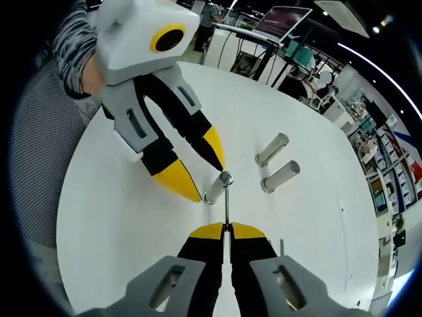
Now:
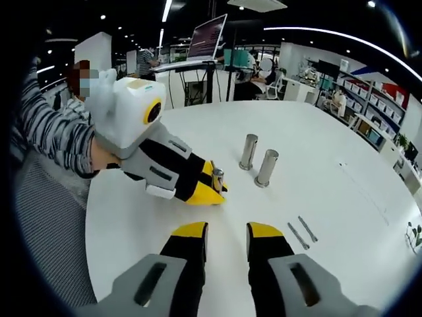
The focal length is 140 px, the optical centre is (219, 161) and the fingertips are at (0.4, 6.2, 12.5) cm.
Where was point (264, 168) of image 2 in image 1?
[278, 175]
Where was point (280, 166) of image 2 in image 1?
[293, 181]
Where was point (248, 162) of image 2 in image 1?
[265, 159]
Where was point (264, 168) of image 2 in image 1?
[279, 175]
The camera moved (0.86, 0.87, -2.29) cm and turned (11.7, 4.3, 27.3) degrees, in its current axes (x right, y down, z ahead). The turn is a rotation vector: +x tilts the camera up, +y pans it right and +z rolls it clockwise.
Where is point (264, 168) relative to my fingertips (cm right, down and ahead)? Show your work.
Match in image 1: (278, 175)
Lens distortion: too large to triangulate
Estimated depth ≈ 20.4 cm
Right of the camera ≈ 6.8 cm
Down from the camera ≈ 1.0 cm
Offset = (right, down, depth) - fingertips = (6.8, 1.0, 20.4) - (0.4, 6.2, 12.5) = (6.4, -5.2, 7.9) cm
Would closing now pinch that exact spot? no
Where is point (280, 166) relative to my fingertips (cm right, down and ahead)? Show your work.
Match in image 1: (293, 181)
Lens distortion: too large to triangulate
Estimated depth ≈ 26.7 cm
Right of the camera ≈ 12.4 cm
Down from the camera ≈ 0.9 cm
Offset = (right, down, depth) - fingertips = (12.4, 0.9, 26.7) - (0.4, 6.2, 12.5) = (12.0, -5.3, 14.2) cm
Would closing now pinch that exact spot? no
